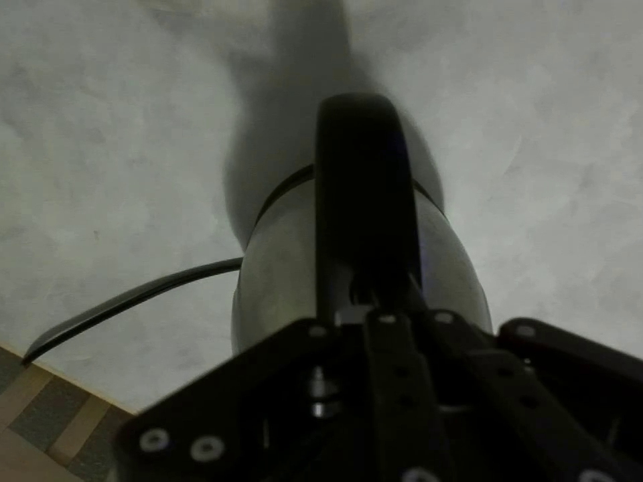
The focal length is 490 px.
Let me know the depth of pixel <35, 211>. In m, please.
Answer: About 0.407 metres
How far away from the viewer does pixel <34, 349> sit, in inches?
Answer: About 18.1 inches
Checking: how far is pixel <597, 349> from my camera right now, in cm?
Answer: About 11.6 centimetres
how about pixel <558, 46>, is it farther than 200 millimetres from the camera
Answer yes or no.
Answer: Yes
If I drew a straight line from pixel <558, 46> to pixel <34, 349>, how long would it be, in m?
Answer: About 0.514 metres
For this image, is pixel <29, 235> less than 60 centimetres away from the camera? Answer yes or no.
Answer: Yes
